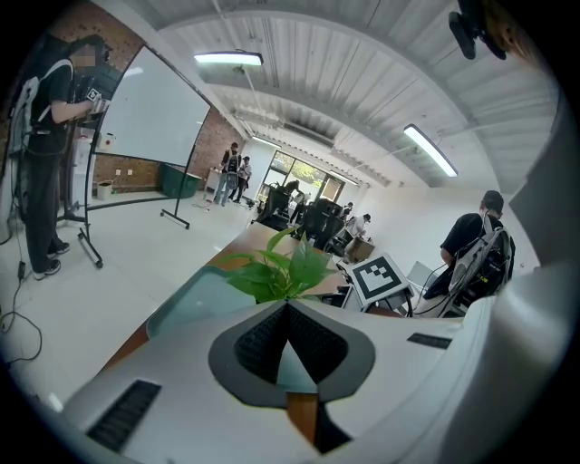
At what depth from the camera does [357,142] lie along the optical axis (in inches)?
114.08

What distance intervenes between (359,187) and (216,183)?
4896 mm

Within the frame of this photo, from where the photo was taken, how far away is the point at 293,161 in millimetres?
4443

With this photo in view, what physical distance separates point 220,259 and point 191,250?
4.640ft

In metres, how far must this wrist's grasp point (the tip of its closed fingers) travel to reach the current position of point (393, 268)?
0.143

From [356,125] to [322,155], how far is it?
2.074m

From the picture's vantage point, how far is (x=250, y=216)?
147.68 inches

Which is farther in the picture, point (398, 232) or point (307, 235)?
point (398, 232)

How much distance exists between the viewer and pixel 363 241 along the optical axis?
3530 mm

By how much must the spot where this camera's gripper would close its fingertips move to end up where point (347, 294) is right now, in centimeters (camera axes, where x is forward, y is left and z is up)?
(6.0, -7.5, -3.7)

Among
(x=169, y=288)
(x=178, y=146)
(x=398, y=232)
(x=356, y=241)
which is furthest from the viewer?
(x=356, y=241)

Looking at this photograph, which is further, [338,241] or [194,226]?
[338,241]

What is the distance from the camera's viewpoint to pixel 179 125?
105.9cm

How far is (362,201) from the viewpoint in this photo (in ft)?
15.991

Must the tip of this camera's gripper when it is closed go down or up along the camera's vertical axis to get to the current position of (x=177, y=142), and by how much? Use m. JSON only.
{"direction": "up", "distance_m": 1.057}

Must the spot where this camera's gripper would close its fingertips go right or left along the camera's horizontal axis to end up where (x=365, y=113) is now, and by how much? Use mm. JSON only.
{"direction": "right", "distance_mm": 1421}

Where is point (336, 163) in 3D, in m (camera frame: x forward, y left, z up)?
(4.207, -1.668, 2.240)

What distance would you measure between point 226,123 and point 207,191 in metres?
2.263

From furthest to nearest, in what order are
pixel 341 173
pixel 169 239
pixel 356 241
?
pixel 341 173
pixel 356 241
pixel 169 239

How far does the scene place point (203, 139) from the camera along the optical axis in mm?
2926

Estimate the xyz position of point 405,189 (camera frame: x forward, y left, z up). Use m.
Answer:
(3.167, -3.436, 1.165)

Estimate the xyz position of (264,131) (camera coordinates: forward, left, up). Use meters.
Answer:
(4.182, 0.805, 3.451)

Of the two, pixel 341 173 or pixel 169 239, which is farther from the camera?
pixel 341 173

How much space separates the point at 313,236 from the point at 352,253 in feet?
8.766

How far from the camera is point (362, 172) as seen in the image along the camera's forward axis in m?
3.955

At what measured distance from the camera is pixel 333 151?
12.595 ft

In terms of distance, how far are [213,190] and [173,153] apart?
3.140 metres
